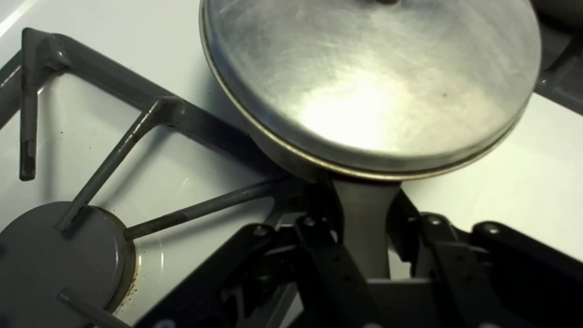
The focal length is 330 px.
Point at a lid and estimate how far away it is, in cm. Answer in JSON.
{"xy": [385, 85], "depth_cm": 14.0}
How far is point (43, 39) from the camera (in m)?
0.23
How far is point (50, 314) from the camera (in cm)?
18.7
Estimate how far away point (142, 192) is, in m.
0.24
